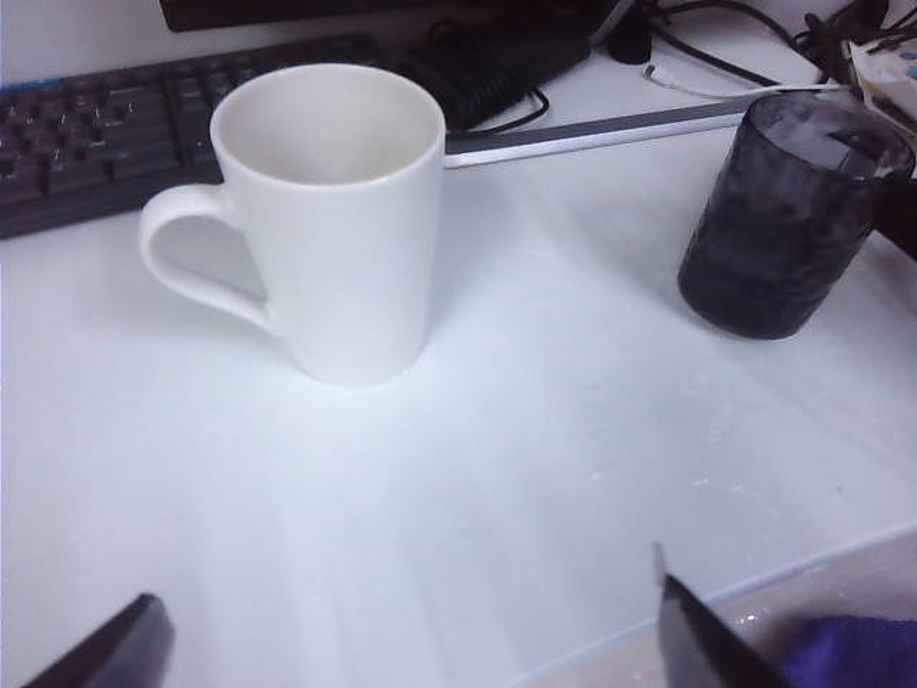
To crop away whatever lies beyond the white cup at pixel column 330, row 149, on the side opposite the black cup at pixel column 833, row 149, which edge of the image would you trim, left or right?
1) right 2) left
2
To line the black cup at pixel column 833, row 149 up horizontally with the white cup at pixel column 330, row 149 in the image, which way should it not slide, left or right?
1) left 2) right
2
